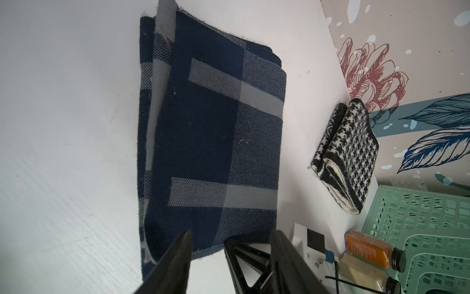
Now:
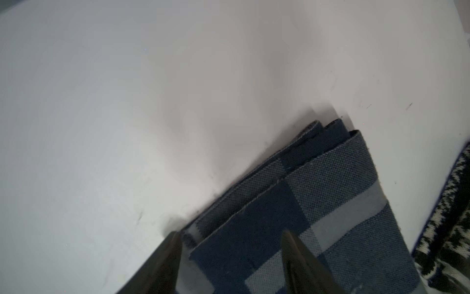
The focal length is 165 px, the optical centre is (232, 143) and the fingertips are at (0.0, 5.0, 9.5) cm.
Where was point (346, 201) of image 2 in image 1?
[264, 91]
